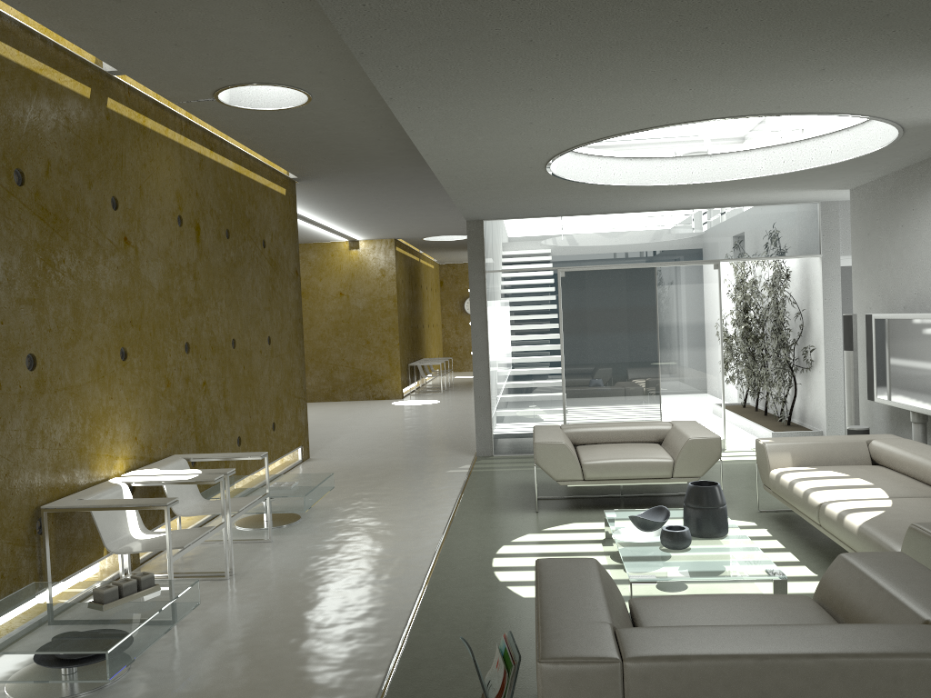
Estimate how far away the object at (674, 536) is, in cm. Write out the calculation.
Edge pixels: (660, 538), (691, 538)
Physical size ≈ 18.5 cm
Size in the image = 691 - 660 = 31 px
Focal length ≈ 810 px
Depth = focal length × physical size / size in the image = 810 × 18.5 / 31 = 483.4 cm
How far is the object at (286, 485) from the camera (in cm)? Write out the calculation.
Edge pixels: (270, 486), (298, 484)
Physical size ≈ 22.5 cm
Size in the image = √((298 - 270)² + (486 - 484)²) = 28 px
Depth = focal length × physical size / size in the image = 810 × 22.5 / 28 = 650.9 cm
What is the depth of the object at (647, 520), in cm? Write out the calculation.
Edge pixels: (633, 524), (669, 511)
Physical size ≈ 24.3 cm
Size in the image = √((669 - 633)² + (524 - 511)²) = 38 px
Depth = focal length × physical size / size in the image = 810 × 24.3 / 38 = 518.0 cm
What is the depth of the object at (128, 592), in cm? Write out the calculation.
Edge pixels: (88, 606), (158, 585)
Physical size ≈ 35.4 cm
Size in the image = √((158 - 88)² + (606 - 585)²) = 73 px
Depth = focal length × physical size / size in the image = 810 × 35.4 / 73 = 392.8 cm
